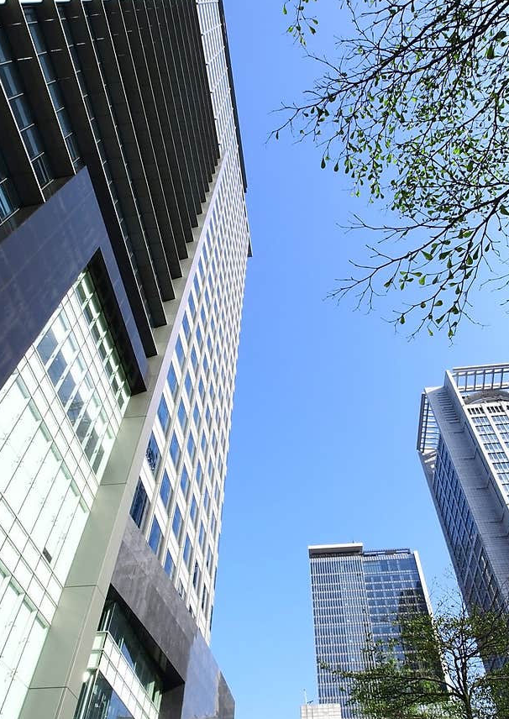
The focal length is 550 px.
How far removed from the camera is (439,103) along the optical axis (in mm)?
8102

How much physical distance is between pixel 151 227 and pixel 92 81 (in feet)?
22.4

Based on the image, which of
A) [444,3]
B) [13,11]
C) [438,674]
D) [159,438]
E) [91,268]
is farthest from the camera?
[159,438]

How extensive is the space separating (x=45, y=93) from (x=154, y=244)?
10.4 m

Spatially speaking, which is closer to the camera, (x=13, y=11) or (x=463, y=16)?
(x=463, y=16)

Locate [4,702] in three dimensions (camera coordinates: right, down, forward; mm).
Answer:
(-6123, 8399, 12737)

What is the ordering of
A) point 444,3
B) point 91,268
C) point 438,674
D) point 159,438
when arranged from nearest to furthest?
point 444,3, point 438,674, point 91,268, point 159,438

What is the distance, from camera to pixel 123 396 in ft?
77.4

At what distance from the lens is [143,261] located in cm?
2710

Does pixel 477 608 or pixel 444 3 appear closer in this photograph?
pixel 444 3

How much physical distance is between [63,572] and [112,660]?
4214mm

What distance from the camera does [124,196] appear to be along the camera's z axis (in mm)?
25356

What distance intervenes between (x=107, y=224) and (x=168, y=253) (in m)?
9.27

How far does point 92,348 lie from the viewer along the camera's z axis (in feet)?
68.8

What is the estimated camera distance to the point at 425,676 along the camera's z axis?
14.4 m

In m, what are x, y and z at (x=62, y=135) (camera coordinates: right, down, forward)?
(-6.36, -7.32, 19.53)

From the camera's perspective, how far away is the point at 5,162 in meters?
16.9

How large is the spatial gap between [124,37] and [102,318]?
13.8 m

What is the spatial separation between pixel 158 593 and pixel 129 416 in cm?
743

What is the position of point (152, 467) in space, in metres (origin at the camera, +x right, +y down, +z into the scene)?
(-4.71, 5.05, 25.09)

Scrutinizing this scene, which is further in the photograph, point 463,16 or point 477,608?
point 477,608

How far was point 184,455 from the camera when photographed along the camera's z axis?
31.1 metres

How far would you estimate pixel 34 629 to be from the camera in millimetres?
14534
